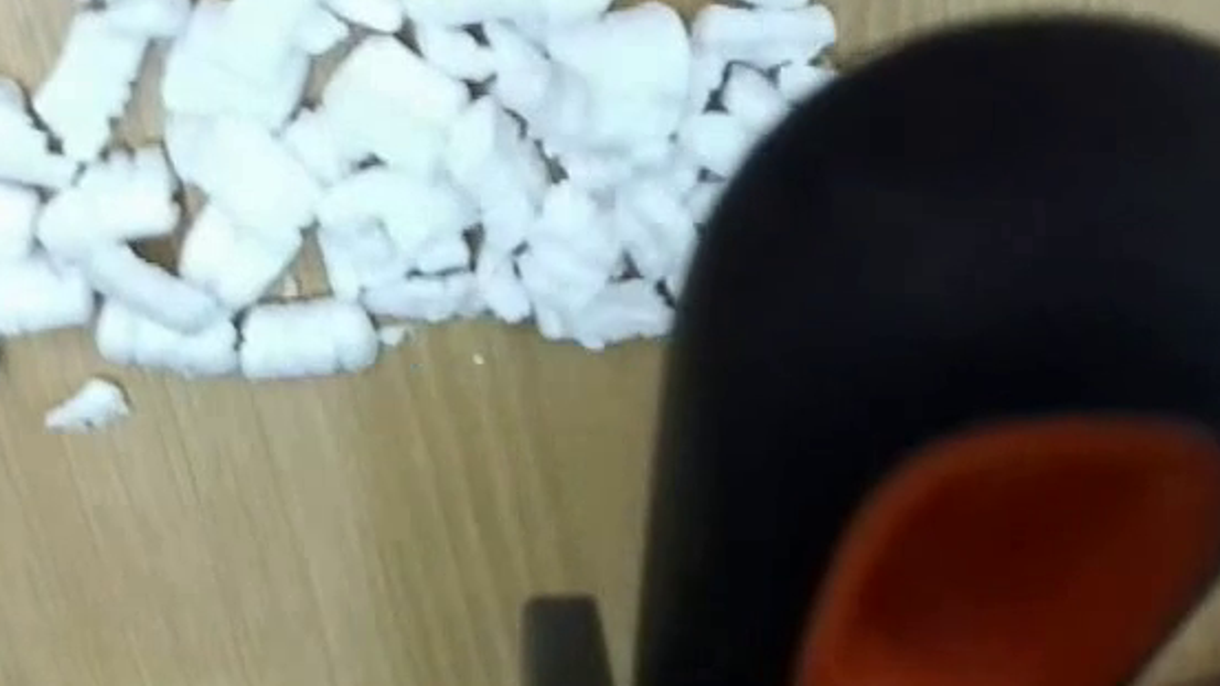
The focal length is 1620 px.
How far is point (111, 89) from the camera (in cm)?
33.0
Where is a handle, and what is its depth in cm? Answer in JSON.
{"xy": [1029, 327], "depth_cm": 8.0}
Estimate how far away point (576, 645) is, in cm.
15.4
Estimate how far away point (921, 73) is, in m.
0.08
